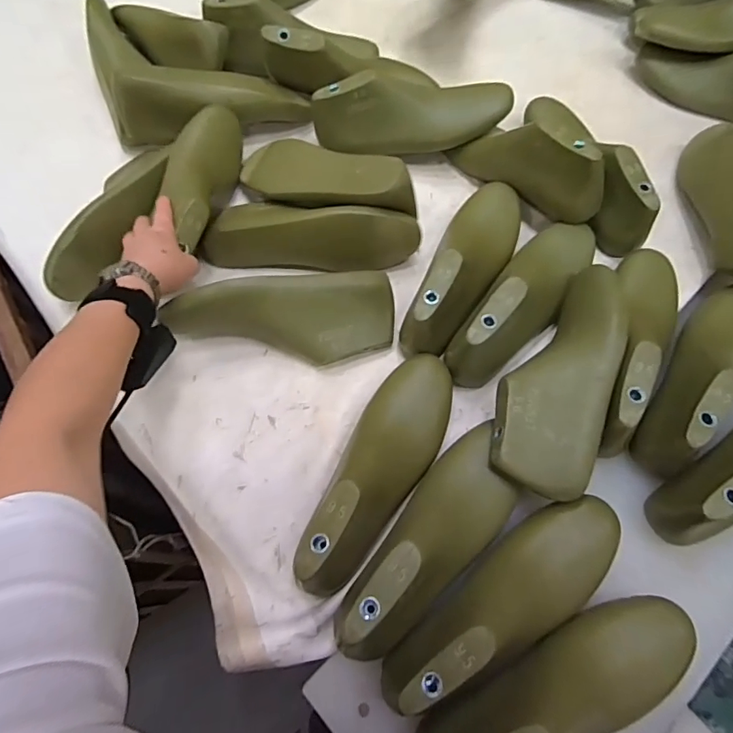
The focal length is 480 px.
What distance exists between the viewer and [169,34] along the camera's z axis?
677 millimetres

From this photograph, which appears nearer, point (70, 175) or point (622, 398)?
point (622, 398)

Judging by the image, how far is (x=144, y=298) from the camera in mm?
435

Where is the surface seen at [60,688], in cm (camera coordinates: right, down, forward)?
(-11.3, 11.9, 17.9)

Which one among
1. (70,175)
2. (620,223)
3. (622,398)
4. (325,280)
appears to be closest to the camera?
(622,398)

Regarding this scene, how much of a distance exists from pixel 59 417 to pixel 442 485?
12.43 inches

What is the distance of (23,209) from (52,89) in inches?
8.81

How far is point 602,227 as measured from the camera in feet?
1.985

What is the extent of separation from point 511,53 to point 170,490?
82.7 centimetres

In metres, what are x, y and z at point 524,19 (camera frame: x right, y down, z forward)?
(0.265, -0.580, 0.807)

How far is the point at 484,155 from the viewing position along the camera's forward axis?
2.027 ft

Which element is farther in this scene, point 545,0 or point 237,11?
point 545,0

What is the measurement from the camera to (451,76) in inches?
30.43

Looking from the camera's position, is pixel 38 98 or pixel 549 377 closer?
pixel 549 377

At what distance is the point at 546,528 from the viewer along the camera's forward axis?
449 millimetres

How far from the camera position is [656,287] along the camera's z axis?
0.569m

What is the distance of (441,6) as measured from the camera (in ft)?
2.640

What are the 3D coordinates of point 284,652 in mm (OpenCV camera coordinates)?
(-73, 254, 429)

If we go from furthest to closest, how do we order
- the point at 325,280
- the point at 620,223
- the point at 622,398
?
the point at 620,223, the point at 325,280, the point at 622,398

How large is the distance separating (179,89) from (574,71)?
60.5cm

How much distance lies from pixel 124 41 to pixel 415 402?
2.275 ft

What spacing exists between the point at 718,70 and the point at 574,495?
68.8 cm

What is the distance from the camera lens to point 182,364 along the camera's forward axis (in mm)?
561
